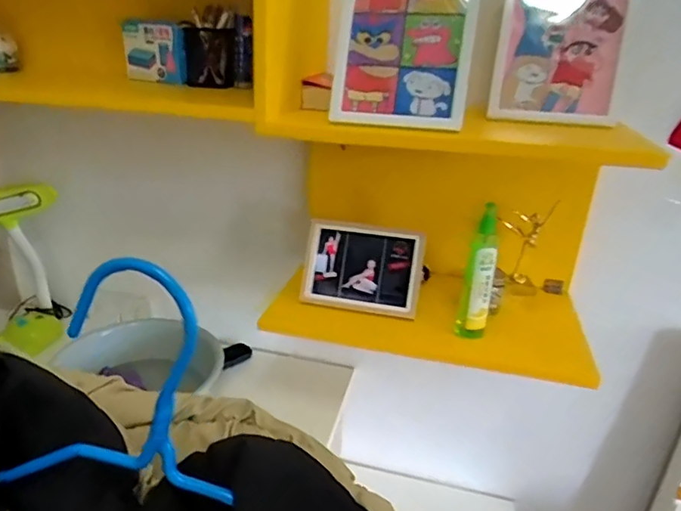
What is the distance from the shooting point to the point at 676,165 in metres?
0.81

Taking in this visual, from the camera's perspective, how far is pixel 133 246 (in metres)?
1.12

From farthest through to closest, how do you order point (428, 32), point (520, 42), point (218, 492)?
point (520, 42), point (428, 32), point (218, 492)

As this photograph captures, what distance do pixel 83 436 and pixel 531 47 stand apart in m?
0.69

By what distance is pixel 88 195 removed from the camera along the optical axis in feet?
3.50

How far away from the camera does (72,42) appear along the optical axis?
3.178 feet

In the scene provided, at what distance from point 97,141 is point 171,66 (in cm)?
25.0

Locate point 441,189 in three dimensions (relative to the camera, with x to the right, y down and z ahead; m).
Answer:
(0.170, -0.112, 0.903)

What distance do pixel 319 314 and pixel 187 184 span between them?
382mm

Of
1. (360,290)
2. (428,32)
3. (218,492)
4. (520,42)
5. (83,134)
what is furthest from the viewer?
(83,134)

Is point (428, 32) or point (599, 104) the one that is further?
point (599, 104)

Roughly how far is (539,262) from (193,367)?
68.3 cm

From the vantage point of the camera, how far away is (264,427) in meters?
0.36

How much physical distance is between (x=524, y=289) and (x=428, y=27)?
1.528 feet

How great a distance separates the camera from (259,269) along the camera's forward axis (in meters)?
1.06

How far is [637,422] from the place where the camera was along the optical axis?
100.0cm

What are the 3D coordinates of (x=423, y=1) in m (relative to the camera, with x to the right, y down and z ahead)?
(0.099, -0.304, 0.633)

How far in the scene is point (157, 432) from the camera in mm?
213

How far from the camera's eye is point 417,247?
0.82m

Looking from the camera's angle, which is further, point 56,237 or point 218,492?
point 56,237

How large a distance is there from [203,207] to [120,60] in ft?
0.98

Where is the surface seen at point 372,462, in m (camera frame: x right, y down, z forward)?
(0.072, 0.478, 1.217)

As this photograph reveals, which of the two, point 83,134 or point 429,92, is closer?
point 429,92
